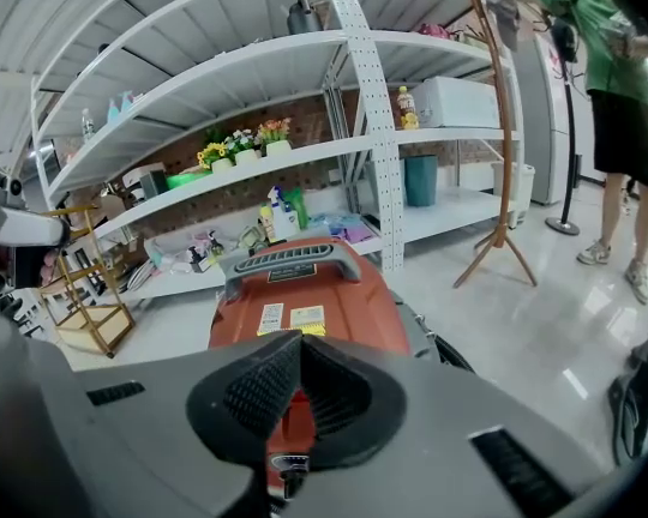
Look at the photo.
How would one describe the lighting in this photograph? The scene is brightly lit, with reflections visible on the glossy floor.
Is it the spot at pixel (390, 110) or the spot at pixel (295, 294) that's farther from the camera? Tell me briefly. I think the spot at pixel (390, 110).
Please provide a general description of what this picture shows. A wide-angle view from behind a black gripper shows an orange-red device with a grey handle in front of white metal shelves holding flowers, bottles and other household items, with a person standing at the right.
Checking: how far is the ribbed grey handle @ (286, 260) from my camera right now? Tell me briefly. Estimated at 0.170 m.
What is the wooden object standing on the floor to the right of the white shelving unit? A wooden coat stand
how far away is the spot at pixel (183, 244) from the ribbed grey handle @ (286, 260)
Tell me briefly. roughly 1.576 m
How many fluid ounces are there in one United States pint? 16 fluid ounces
